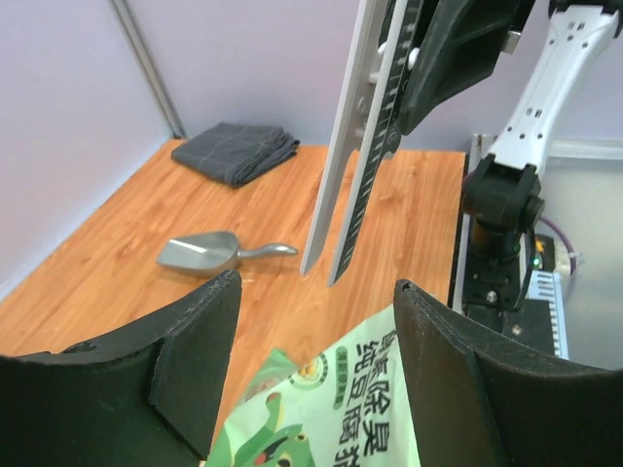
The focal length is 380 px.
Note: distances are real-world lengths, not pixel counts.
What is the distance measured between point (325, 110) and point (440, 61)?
2.314ft

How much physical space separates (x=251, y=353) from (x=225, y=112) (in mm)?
637

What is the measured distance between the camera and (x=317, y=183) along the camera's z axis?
0.732 meters

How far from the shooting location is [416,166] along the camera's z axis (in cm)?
72.2

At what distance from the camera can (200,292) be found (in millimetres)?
119

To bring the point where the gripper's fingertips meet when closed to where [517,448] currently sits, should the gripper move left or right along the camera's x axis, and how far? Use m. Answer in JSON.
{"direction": "right", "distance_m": 0.033}

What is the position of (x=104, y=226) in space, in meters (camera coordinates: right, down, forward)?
(-0.419, -0.021, 0.742)

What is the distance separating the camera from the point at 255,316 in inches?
21.08

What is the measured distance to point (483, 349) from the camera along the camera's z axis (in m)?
0.080

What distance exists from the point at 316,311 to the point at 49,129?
61.0cm

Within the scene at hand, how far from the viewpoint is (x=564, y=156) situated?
2.214ft

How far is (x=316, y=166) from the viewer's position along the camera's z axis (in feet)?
2.539

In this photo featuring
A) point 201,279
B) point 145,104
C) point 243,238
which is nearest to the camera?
point 201,279

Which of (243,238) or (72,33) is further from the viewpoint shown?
(72,33)

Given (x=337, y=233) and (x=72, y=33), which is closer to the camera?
(x=337, y=233)

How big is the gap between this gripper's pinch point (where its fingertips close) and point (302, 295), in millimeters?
406

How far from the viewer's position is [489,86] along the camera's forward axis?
2.229 ft

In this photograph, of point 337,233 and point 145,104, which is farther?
point 145,104

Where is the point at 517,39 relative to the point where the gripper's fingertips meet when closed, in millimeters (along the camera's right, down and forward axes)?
(97, -114, 32)

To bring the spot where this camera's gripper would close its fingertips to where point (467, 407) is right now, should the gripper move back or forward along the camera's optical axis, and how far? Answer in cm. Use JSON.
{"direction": "back", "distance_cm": 7.4}

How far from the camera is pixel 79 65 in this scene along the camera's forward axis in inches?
29.05

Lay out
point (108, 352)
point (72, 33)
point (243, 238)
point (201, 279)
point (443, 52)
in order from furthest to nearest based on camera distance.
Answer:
point (72, 33) > point (243, 238) > point (201, 279) > point (443, 52) > point (108, 352)

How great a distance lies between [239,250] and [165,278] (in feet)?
0.452

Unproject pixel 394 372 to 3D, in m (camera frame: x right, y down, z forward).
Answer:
(0.057, 0.099, 0.279)

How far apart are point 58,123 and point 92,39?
19.1 centimetres

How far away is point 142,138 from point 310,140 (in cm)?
40.3

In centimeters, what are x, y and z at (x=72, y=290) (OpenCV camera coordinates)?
(-40.9, 8.9, 62.8)
